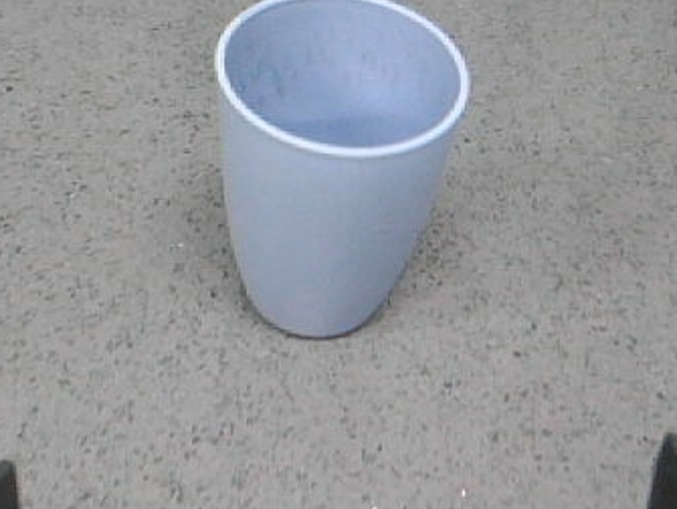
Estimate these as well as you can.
Q: Can you measure the surface at x=29, y=21 to the surface at x=275, y=77, in cm?
A: 18.7
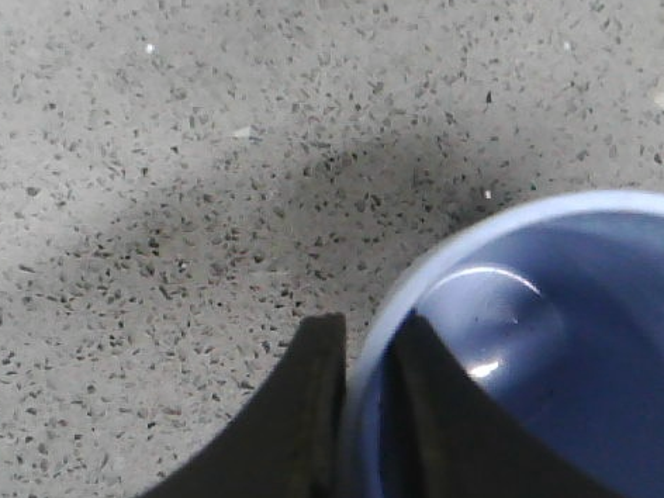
Q: Can you measure the surface at x=251, y=336 to the surface at x=96, y=369, in cm?
A: 4.3
